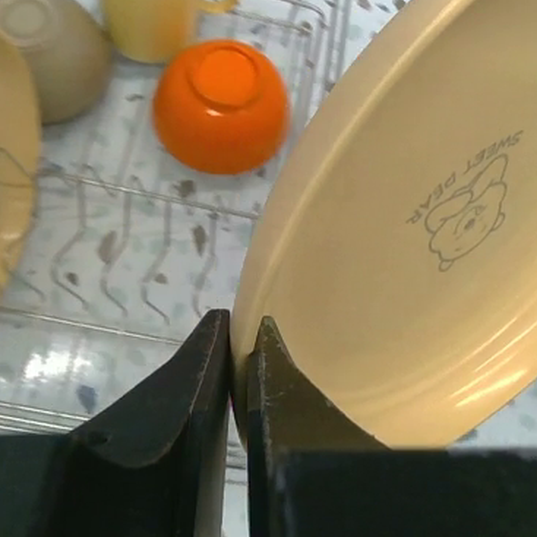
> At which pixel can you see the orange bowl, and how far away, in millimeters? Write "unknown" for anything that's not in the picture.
(223, 106), 421 mm
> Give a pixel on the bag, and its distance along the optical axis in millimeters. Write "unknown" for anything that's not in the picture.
unknown
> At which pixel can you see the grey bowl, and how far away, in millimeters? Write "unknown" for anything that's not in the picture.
(53, 41), 410 mm
